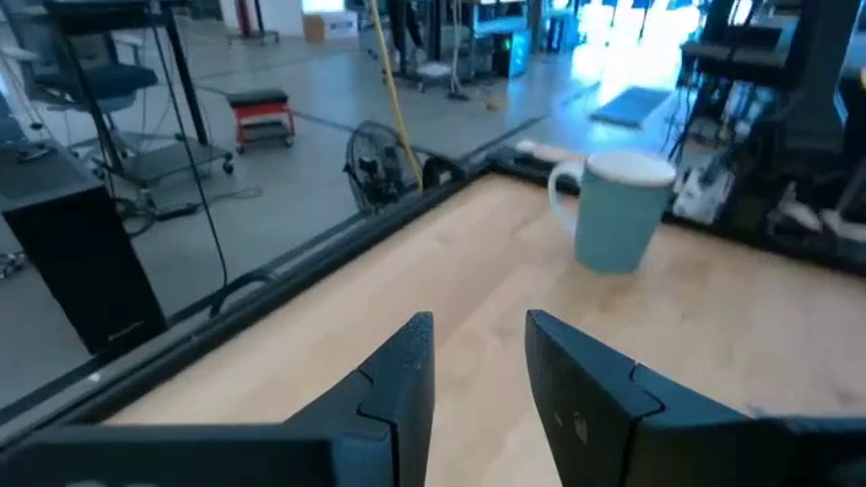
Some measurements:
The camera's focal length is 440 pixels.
1. How far laterally do the gripper fingers have to travel to be aligned with the teal mug?
17.7 cm to the right.
2. Along the gripper's pointing direction, how far is the fingertip plane from the teal mug?
34.0 cm.
